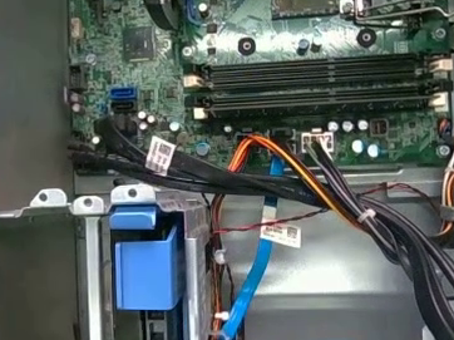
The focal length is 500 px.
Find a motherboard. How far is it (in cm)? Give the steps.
Position in the image: (225, 20)
Edges: (70, 27), (450, 27)
Apparent size = 450 − 70 = 380 px
True size ≈ 24.4 cm
Depth = focal length × true size ÷ apparent size = 500 × 24.4 ÷ 380 = 32.1 cm
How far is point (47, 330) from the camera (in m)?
0.291
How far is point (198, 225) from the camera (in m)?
0.234
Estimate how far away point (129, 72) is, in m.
0.335
